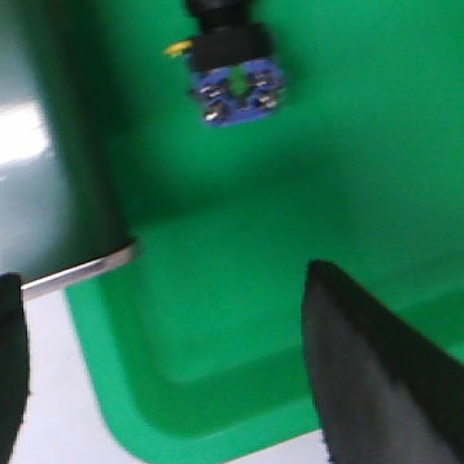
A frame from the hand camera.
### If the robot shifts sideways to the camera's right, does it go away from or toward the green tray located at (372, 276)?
toward

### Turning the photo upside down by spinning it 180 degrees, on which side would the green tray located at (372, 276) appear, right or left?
left

